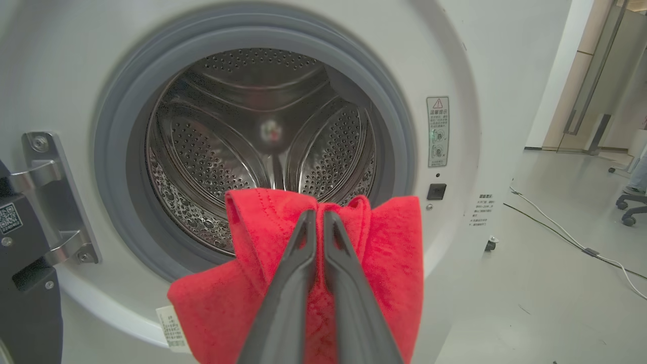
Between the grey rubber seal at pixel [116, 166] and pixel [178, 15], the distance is 128 mm.
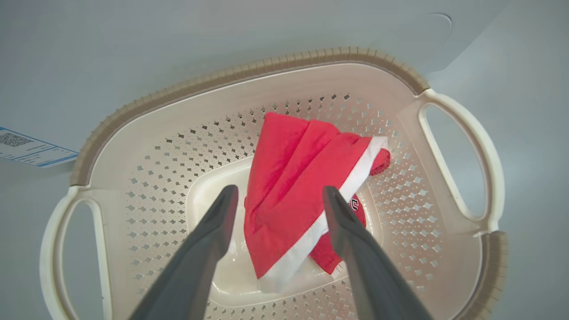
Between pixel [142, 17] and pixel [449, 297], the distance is 252 mm.
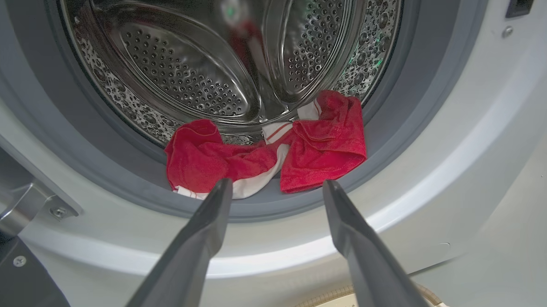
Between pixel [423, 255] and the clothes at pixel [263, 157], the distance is 309 mm.
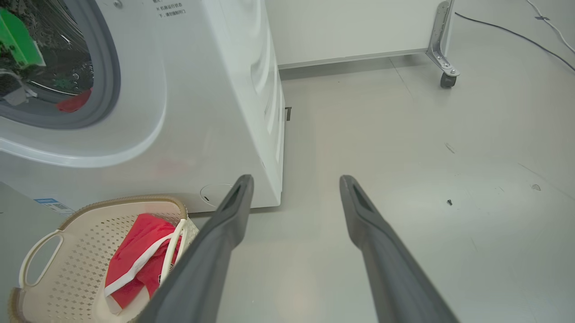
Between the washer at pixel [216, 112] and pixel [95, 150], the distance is 238 mm.
